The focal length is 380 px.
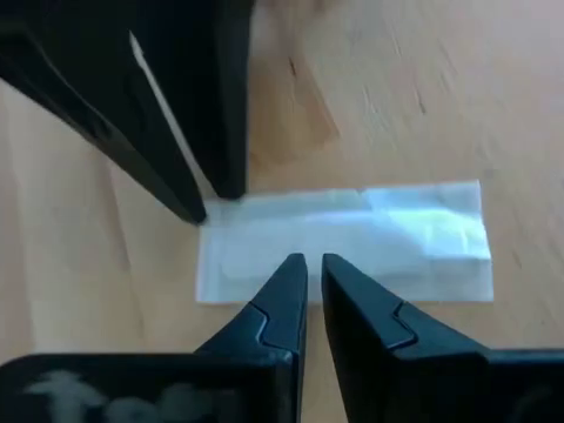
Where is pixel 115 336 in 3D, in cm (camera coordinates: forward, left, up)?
(13.4, 5.8, -4.4)

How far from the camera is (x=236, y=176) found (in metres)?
0.127

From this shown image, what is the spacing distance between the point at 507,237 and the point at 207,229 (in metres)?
0.093

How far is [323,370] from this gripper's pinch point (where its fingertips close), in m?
0.029

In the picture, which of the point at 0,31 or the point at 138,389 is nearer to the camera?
the point at 138,389

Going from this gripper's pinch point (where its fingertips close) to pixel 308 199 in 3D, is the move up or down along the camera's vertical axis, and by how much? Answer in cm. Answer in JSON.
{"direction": "up", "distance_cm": 2.2}

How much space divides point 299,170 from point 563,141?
3.05 inches

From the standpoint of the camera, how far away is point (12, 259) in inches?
6.15

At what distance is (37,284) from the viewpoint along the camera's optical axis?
0.490 feet

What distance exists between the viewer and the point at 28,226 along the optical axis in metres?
0.158

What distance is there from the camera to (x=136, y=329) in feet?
0.434

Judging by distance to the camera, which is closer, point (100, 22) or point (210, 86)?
point (100, 22)

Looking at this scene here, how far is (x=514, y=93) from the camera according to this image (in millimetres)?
114

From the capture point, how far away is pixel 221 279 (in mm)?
127

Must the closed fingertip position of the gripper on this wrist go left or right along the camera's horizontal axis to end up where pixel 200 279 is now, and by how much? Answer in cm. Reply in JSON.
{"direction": "left", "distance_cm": 3.9}

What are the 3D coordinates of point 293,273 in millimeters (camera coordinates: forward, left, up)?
(91, -3, -15)

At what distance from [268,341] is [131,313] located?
0.296 ft

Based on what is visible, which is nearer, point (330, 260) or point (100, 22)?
point (100, 22)

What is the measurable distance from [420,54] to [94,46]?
0.098 meters

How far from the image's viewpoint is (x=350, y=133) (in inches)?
4.98

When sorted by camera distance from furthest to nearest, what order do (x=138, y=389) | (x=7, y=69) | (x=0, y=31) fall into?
(x=7, y=69) > (x=0, y=31) > (x=138, y=389)

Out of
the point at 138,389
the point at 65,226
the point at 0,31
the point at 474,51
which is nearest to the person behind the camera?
the point at 138,389

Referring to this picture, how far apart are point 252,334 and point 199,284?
0.070 meters

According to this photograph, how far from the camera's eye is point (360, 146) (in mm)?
124

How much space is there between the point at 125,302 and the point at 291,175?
0.243 ft

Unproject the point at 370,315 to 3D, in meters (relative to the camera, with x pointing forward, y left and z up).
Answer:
(0.071, -0.016, -0.019)

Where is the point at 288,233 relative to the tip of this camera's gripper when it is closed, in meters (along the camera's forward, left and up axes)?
(0.015, 0.009, 0.011)
